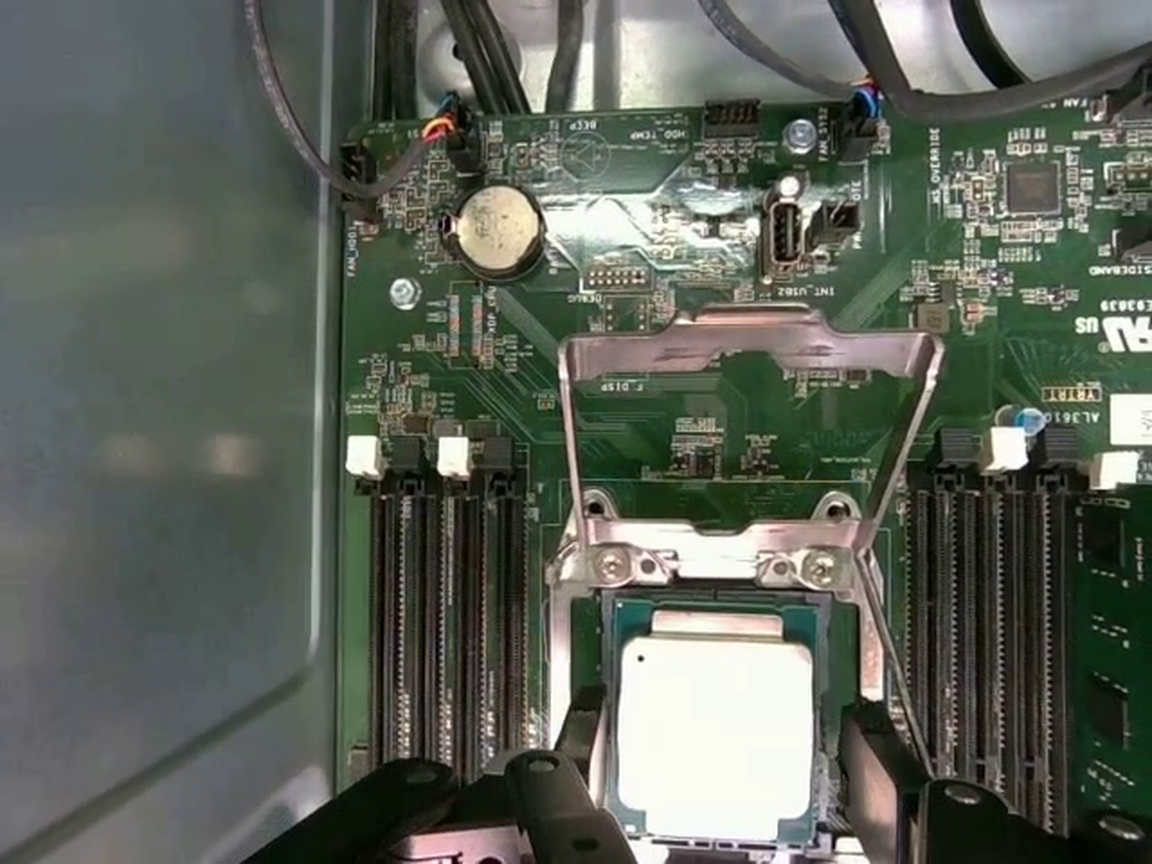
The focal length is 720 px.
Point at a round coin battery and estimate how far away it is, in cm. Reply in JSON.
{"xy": [497, 233], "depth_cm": 16.6}
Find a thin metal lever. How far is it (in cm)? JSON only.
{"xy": [897, 650], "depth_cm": 15.8}
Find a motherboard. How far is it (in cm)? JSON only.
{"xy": [594, 162], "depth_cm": 17.0}
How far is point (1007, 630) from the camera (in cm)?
15.4
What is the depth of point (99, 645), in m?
0.10
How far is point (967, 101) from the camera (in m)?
0.15
